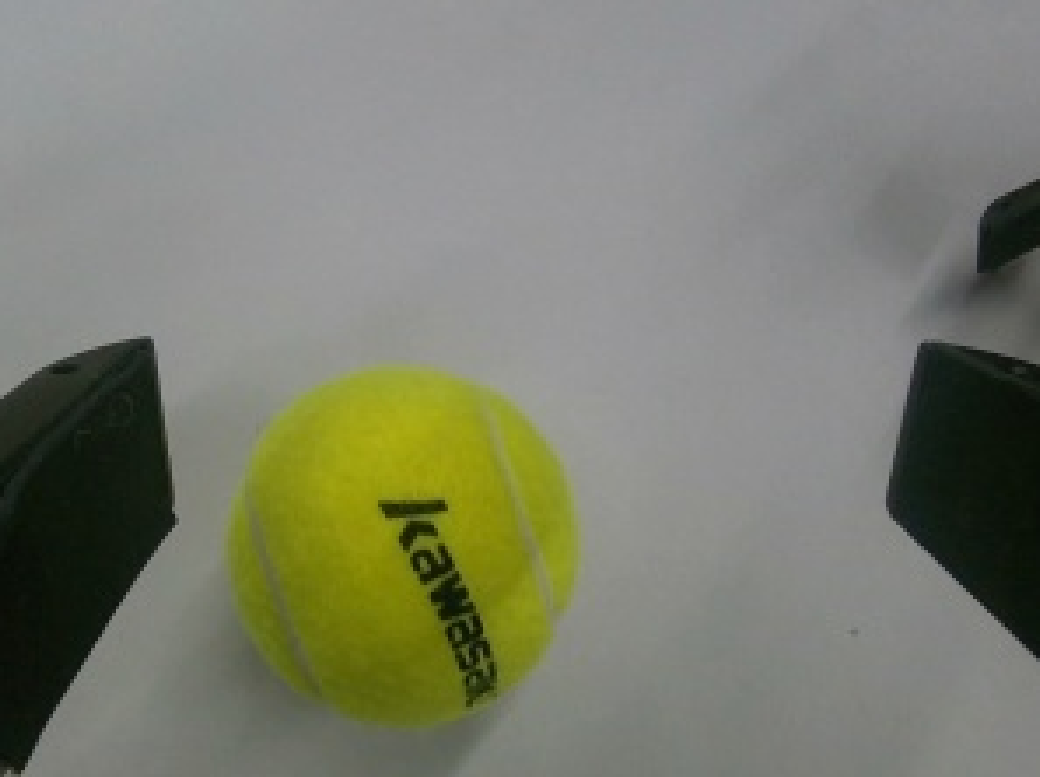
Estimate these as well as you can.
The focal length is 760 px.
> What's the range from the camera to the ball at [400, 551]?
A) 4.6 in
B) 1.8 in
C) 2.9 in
A
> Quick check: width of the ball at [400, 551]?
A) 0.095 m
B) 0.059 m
B
